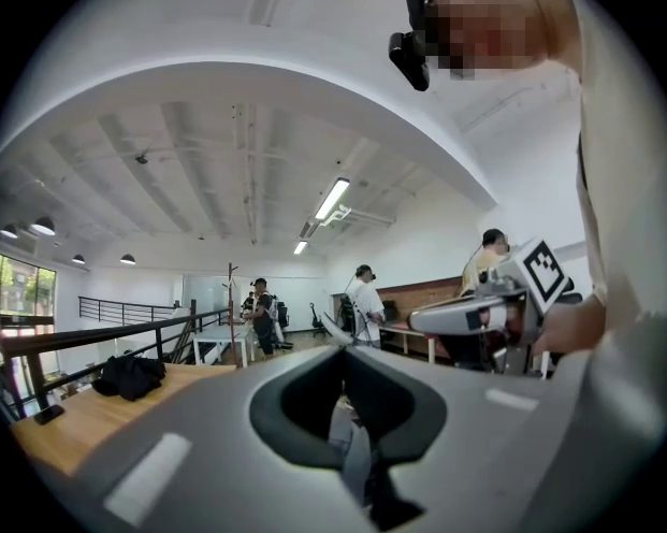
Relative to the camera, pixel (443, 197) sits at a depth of 91.1 in.
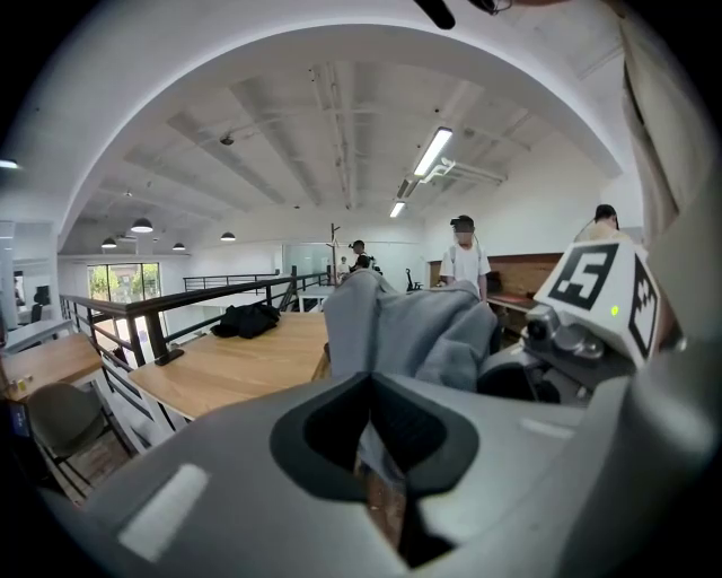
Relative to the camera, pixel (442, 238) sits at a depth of 200.4 in.
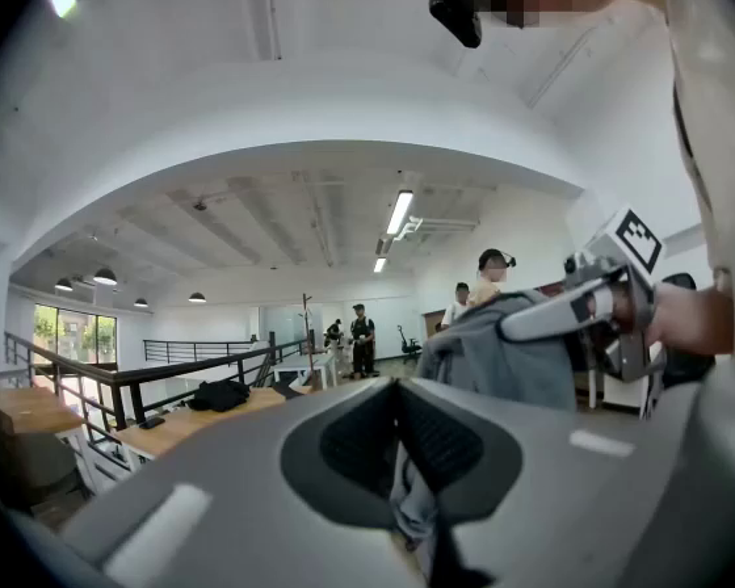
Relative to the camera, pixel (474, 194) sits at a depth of 116.8 in.
